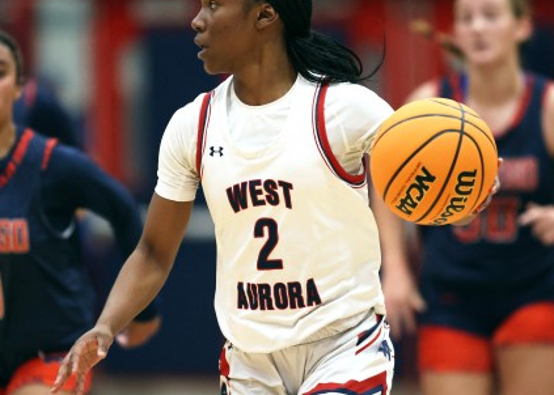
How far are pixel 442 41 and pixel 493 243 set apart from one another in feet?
3.22

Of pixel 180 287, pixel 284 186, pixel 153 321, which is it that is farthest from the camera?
pixel 180 287

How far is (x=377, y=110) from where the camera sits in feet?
28.7

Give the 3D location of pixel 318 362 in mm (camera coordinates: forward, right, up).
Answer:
(8716, 124, -492)

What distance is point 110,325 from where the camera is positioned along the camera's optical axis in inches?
346

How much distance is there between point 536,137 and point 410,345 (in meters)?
10.6

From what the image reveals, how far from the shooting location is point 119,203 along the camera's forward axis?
1056 cm

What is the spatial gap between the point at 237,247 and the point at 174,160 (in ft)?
1.27

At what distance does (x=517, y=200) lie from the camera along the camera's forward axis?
1167cm

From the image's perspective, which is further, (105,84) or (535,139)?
(105,84)

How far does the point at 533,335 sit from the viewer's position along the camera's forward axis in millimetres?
11327

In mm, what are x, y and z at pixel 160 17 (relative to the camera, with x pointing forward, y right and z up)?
(22757, -903, 1395)

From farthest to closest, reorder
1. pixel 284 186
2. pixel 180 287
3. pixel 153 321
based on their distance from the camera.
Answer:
pixel 180 287, pixel 153 321, pixel 284 186

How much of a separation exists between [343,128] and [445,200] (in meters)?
0.37

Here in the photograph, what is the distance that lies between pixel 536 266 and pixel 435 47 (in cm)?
1086

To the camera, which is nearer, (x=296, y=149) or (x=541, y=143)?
(x=296, y=149)

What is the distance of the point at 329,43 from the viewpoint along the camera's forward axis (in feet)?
29.8

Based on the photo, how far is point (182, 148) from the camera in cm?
898

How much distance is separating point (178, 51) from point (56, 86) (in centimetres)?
98

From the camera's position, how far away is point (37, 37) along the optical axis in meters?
22.9

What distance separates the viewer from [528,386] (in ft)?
36.8

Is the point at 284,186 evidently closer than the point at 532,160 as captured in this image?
Yes

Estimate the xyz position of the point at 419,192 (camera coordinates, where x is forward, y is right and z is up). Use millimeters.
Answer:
(8686, 422, 14)
